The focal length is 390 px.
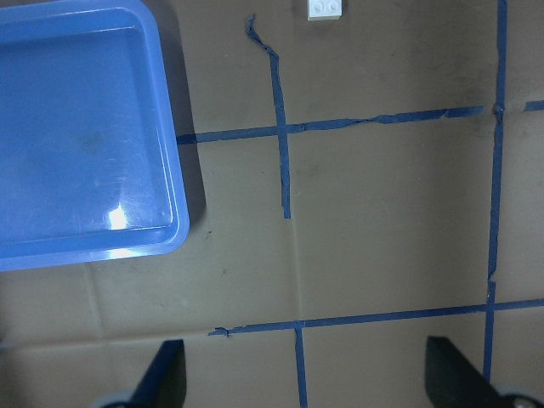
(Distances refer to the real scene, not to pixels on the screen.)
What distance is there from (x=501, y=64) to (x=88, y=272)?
52.2 centimetres

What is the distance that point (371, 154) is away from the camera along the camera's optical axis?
43.8 cm

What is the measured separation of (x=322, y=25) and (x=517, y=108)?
0.756ft

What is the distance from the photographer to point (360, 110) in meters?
0.43

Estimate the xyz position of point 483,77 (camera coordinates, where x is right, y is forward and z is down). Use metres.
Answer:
(0.221, 0.419, -0.132)

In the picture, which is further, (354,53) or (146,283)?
(146,283)

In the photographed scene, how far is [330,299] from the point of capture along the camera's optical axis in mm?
481

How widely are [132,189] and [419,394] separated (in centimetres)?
44.8

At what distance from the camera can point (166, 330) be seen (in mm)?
492

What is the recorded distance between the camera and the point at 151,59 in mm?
383

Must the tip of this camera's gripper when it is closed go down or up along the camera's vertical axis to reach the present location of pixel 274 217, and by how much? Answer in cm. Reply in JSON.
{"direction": "up", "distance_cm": 4.2}

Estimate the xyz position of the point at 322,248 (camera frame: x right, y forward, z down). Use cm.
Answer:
(5.4, 46.5, 5.6)

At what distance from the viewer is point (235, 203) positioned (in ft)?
1.48

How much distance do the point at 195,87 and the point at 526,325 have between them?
0.49 metres

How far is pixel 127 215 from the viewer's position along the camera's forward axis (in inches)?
17.86

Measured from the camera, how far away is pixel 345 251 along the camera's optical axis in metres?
0.47

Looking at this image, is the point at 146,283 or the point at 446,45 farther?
the point at 146,283

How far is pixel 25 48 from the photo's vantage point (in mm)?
410

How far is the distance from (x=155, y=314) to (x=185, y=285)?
0.06m

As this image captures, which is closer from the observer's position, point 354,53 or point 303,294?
point 354,53

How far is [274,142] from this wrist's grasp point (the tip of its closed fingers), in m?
0.30

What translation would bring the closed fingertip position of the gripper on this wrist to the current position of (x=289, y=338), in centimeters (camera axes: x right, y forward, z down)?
(0.5, 33.5, 11.3)

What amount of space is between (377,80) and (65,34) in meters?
0.33

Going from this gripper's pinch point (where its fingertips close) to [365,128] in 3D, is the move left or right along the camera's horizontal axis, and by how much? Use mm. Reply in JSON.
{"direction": "right", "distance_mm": 87}

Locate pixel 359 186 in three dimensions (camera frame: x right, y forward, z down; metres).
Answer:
(0.094, 0.447, -0.017)
